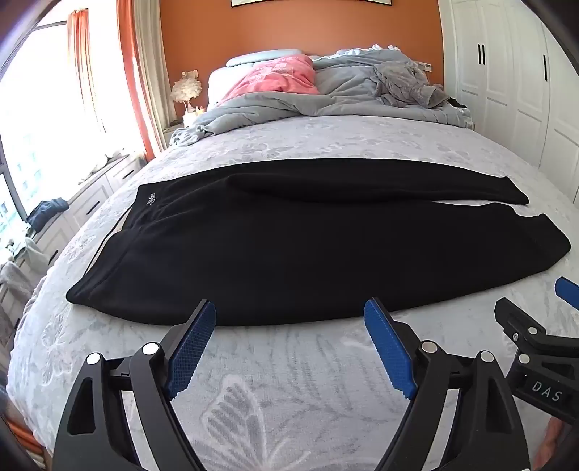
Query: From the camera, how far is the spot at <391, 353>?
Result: Around 77mm.
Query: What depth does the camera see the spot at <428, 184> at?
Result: Estimated at 342mm.
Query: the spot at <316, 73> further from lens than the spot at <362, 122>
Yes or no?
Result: yes
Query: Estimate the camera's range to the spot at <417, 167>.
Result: Its depth is about 397mm.
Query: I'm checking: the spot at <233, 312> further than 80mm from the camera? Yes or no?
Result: yes
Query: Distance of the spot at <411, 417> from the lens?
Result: I'd say 40mm.
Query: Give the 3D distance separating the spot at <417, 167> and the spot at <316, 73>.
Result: About 1265mm.
